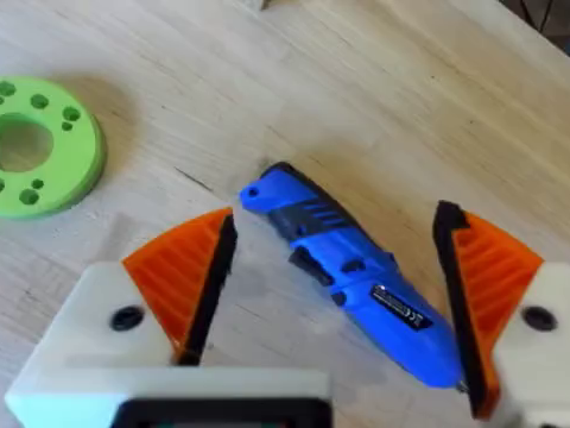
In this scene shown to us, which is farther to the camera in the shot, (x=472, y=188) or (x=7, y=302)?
(x=472, y=188)

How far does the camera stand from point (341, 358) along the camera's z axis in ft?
1.057

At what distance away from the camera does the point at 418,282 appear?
13.72 inches

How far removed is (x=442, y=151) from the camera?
382 millimetres

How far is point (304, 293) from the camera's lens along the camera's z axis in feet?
1.073

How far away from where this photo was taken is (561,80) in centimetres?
43.5

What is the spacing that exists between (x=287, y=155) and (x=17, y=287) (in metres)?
0.202

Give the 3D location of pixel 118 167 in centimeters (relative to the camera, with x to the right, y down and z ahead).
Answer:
(-11.7, -3.3, 31.8)

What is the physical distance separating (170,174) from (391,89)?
8.09 inches

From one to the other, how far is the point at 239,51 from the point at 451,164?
8.20 inches

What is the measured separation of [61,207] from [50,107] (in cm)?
6.6

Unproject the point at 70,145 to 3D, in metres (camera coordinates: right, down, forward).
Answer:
(-0.138, -0.045, 0.295)

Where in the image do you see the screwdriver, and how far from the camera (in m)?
[348,285], 0.298 m

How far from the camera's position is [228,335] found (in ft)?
1.015

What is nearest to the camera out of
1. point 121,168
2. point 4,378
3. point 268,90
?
point 4,378

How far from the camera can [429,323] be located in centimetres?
29.5

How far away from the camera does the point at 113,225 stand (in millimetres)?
309

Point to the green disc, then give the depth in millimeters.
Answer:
(20,146), 304 millimeters

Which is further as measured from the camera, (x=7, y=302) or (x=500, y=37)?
(x=500, y=37)
